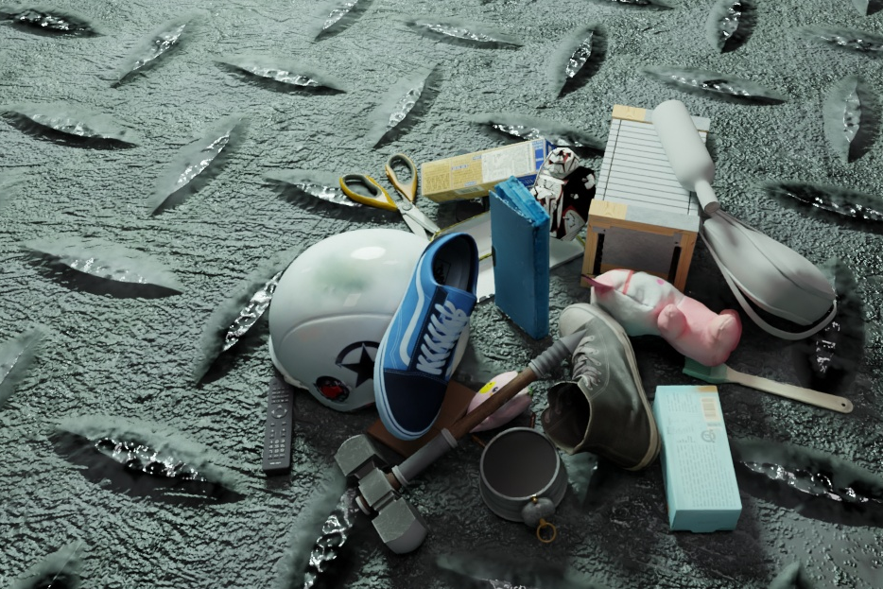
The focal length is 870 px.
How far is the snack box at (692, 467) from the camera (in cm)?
102.1
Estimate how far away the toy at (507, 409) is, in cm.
105.8
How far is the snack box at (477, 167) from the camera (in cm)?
128.9
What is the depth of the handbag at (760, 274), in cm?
119.8
